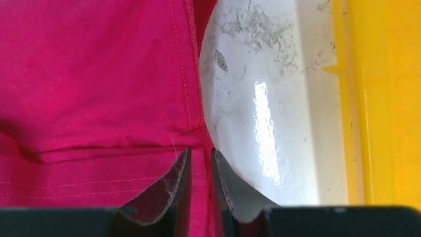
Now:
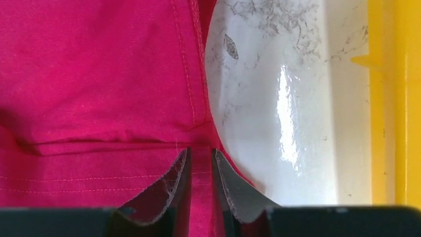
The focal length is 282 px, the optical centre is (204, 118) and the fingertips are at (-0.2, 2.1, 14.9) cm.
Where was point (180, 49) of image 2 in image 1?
[179, 61]
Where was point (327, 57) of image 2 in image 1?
[303, 68]
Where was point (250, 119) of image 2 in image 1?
[239, 123]
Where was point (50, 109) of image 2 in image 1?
[56, 118]
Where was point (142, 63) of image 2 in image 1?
[144, 74]
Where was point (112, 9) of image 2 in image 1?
[119, 28]
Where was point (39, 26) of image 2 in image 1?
[50, 43]
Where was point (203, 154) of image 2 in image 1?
[198, 156]
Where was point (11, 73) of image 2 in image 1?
[20, 86]
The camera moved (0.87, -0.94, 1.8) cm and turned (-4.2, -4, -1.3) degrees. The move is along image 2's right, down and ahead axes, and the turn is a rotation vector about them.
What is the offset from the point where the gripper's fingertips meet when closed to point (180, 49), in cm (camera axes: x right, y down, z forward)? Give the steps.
Same point in image 1: (179, 61)
Lens distortion: small
With the camera's turn undone = (179, 61) rotated by (4.2, 4, 1.3) degrees = (200, 39)
Shift in x = 200 - 180 = 20 px
Pixels from centre = 200 - 204 = -4 px
Depth = (focal length * move right - pixels from centre * move ahead) / shift = (282 * 0.87 - (-4) * 1.8) / 20 = (245.34 - (-7.2)) / 20 = 252.54 / 20 = 12.6 cm
Right of the camera = (x - centre x) * depth / focal length = (180 - 204) * 12.6 / 282 = -1.1 cm
Down from the camera = (y - centre y) * depth / focal length = (49 - 118) * 12.6 / 282 = -3.1 cm
Offset = (right, down, depth) - fingertips = (-1.1, -3.1, 12.6) - (-0.2, 2.1, 14.9) = (-0.9, -5.2, -2.3) cm
Between the fingers? no
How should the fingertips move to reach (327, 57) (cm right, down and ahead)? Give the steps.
Same point in image 1: (303, 68)
Lens distortion: small
With the camera's turn undone = (303, 68) rotated by (4.2, 4, 1.3) degrees = (329, 47)
Shift in y = 47 - 57 = -10 px
Pixels from centre = 47 - 118 = -71 px
Depth = (focal length * move down - pixels from centre * move ahead) / shift = (282 * (-0.94) - (-71) * 1.8) / (-10) = (-265.08 - (-127.8)) / (-10) = -137.28 / (-10) = 13.7 cm
Right of the camera = (x - centre x) * depth / focal length = (327 - 204) * 13.7 / 282 = 6.0 cm
Down from the camera = (y - centre y) * depth / focal length = (57 - 118) * 13.7 / 282 = -3.0 cm
Offset = (right, down, depth) - fingertips = (6.0, -3.0, 13.7) - (-0.2, 2.1, 14.9) = (6.2, -5.1, -1.2) cm
Between the fingers? no
